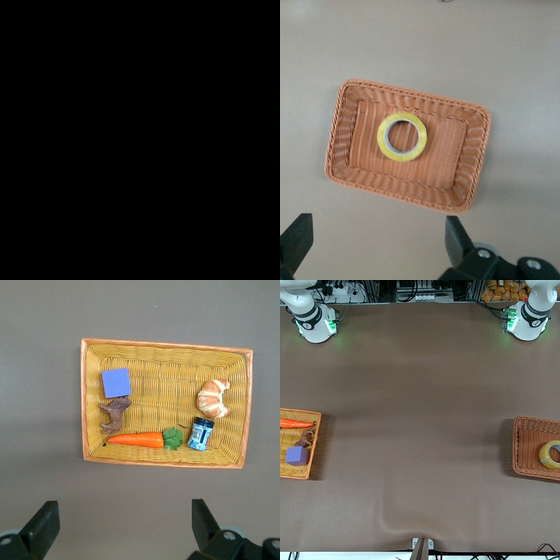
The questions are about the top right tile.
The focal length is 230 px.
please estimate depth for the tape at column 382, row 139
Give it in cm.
The tape at column 382, row 139 sits about 54.5 cm away.
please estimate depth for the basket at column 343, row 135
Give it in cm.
The basket at column 343, row 135 sits about 55.1 cm away.
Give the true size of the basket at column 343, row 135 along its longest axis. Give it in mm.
It comes to about 347 mm.
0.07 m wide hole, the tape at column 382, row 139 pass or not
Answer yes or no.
No
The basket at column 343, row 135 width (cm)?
I'd estimate 24.4 cm.
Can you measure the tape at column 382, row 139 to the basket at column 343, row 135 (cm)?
They're about 9.5 cm apart.
